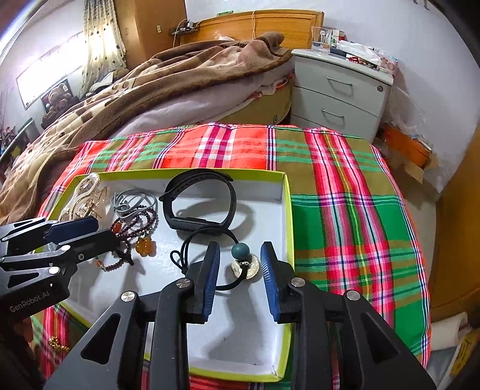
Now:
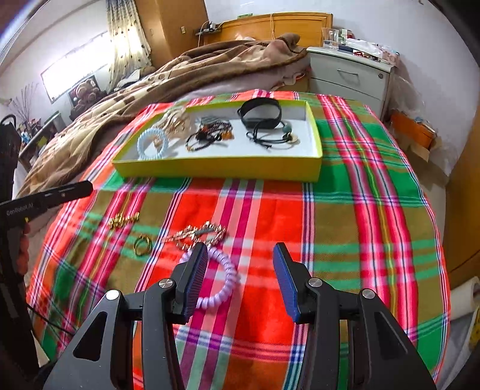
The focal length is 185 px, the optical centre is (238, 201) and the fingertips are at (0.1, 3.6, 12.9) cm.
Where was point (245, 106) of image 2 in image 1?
[179, 180]
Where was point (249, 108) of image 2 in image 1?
[185, 185]
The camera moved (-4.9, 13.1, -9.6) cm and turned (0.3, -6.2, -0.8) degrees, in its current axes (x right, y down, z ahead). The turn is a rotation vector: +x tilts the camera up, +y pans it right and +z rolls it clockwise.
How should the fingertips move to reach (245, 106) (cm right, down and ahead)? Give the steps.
Same point in image 1: (179, 180)
Lens distortion: too large to triangulate
Depth by eye ≈ 25.3 cm
Right of the camera ≈ 1.0 cm
Down from the camera ≈ -14.4 cm
Offset = (right, down, depth) - fingertips = (1.0, -14.4, 25.3) - (0.1, 3.6, 12.9) = (0.9, -18.0, 12.4) cm
Would closing now pinch that exact spot? no
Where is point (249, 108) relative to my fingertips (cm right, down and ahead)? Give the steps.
Same point in image 1: (185, 185)
Lens distortion: too large to triangulate
Depth by eye ≈ 25.9 cm
Right of the camera ≈ 1.6 cm
Down from the camera ≈ -14.3 cm
Offset = (right, down, depth) - fingertips = (1.6, -14.3, 25.9) - (0.1, 3.6, 12.9) = (1.5, -17.9, 13.0) cm
Would closing now pinch that exact spot? no
